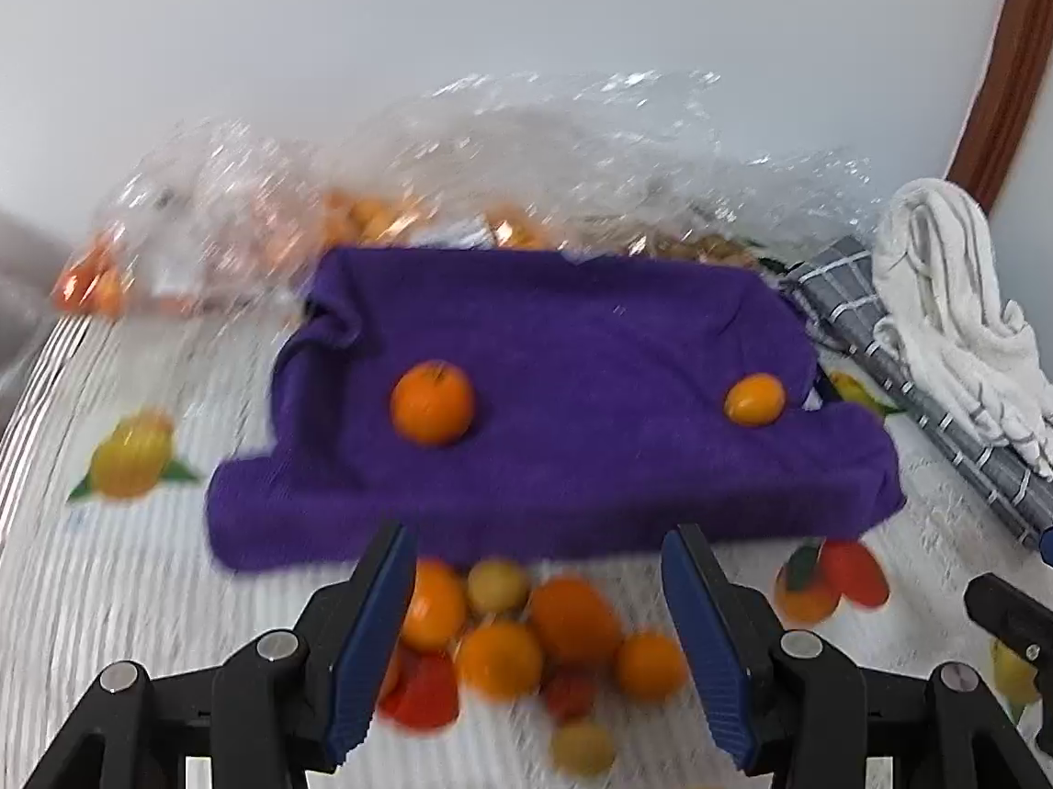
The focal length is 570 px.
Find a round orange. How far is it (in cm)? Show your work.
Position in the image: (433, 402)
Opposite edges: (390, 404), (475, 404)
Size in pixels = 475 - 390 = 85 px
Real size ~ 4.3 cm
Distance from the camera = focal length * real size / size in pixels = 570 * 4.3 / 85 = 28.8 cm
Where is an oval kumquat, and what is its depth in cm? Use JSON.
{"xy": [753, 398], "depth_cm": 32.7}
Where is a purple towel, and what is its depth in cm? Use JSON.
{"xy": [548, 380], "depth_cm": 34.4}
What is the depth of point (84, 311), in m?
0.32
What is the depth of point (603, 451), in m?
0.31
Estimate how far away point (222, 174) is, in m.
0.32
